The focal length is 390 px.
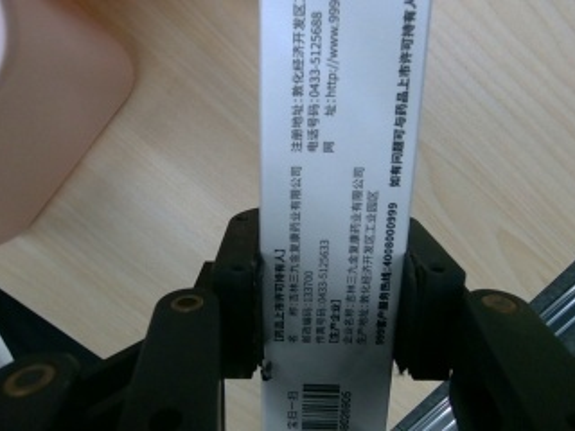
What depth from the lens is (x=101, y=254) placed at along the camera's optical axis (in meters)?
0.26

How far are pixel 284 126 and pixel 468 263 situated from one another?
245mm

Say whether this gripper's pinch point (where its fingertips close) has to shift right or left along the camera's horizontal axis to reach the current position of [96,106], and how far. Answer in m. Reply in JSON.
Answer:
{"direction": "left", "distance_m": 0.107}

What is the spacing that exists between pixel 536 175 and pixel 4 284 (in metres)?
0.36

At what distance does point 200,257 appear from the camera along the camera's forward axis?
0.26m

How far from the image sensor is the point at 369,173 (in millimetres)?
63

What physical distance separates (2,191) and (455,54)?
255 millimetres

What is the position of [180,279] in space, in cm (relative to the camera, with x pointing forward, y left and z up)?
(26.5, 7.3, -4.3)

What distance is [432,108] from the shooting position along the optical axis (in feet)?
0.80

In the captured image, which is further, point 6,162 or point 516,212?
point 516,212

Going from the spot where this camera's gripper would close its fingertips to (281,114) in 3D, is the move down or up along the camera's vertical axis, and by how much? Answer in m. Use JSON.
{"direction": "up", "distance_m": 0.022}

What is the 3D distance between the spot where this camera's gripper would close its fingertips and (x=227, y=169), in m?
0.15

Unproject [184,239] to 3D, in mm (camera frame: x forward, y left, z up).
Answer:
(258, 68, -16)

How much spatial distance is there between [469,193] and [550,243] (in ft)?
0.23

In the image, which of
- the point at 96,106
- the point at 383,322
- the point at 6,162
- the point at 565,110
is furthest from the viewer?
the point at 565,110

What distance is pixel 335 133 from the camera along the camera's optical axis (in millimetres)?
61

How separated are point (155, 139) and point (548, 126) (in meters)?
0.25

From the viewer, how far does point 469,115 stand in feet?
0.81

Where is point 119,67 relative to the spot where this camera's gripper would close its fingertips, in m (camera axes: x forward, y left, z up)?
(0.093, 0.097, 0.085)

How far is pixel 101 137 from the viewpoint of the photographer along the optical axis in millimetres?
242

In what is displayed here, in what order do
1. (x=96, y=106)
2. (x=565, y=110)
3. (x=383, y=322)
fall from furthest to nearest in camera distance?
(x=565, y=110), (x=96, y=106), (x=383, y=322)

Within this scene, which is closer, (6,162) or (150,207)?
(6,162)

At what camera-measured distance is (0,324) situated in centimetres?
34.0

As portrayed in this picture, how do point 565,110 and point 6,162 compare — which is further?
point 565,110

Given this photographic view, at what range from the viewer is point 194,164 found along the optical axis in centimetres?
24.7

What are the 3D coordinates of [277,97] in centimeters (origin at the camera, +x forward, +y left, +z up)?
(6.0, 0.2, 1.8)
